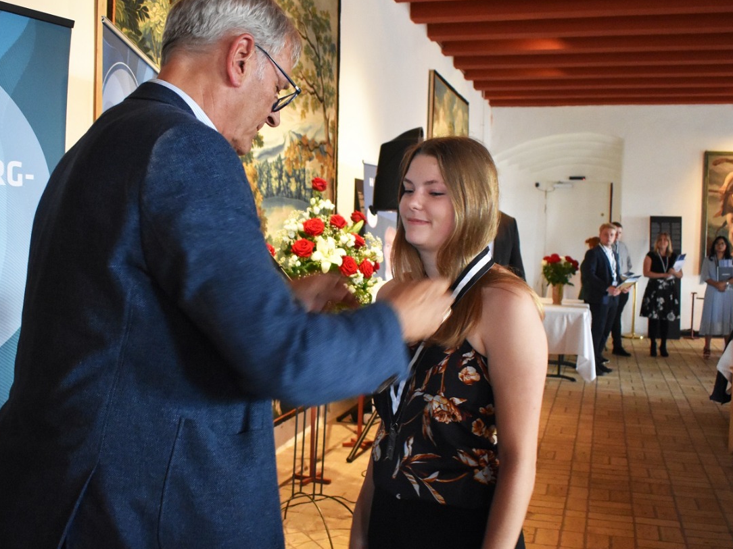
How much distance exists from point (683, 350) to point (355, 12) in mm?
8496

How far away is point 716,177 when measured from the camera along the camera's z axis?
46.3 ft

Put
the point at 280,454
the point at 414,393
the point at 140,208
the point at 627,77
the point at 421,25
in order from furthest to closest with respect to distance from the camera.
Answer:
the point at 627,77, the point at 421,25, the point at 280,454, the point at 414,393, the point at 140,208

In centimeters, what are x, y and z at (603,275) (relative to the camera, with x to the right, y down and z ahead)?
(299, 2, 1001)

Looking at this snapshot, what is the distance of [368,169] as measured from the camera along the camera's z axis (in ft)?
23.5

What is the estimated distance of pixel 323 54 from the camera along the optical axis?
19.0 ft

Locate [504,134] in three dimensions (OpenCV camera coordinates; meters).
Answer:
(2.61, -2.68, 14.95)

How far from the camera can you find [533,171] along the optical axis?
15.7 metres

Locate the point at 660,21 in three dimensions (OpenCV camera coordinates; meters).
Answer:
(3.22, -2.78, 8.74)

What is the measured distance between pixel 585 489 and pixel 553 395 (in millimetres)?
3183

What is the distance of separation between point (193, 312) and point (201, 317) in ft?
0.05

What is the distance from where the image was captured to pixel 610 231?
33.7ft

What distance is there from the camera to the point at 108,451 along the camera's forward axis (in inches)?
39.5

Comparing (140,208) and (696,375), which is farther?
(696,375)

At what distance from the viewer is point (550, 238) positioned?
15853mm

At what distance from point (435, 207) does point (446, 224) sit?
45 millimetres

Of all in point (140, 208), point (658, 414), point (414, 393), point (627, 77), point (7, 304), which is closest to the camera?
point (140, 208)

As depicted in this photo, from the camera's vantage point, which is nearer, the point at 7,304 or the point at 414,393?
the point at 414,393

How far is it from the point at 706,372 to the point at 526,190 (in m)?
6.51

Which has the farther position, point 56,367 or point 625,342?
point 625,342

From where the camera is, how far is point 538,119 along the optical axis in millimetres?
14717

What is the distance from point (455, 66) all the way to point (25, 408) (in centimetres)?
1094

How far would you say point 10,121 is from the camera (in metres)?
2.21
